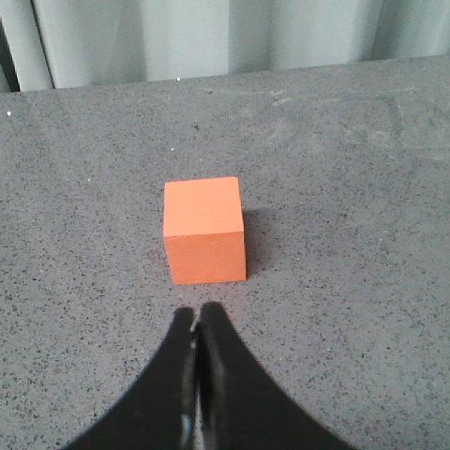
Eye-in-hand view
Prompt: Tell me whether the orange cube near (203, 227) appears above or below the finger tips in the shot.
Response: above

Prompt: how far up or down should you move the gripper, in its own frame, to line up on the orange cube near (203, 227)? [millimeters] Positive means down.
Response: 56

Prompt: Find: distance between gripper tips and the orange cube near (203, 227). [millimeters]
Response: 220

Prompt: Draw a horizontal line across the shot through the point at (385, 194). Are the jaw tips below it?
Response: yes

